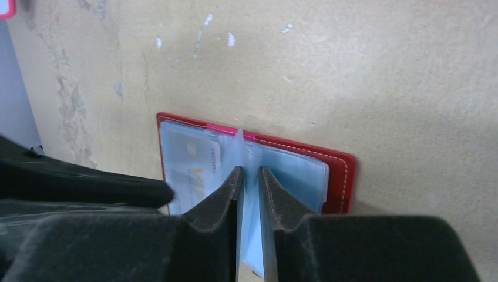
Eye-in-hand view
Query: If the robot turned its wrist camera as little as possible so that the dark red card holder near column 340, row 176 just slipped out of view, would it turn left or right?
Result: left
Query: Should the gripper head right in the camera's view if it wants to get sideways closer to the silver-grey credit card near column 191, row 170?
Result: no
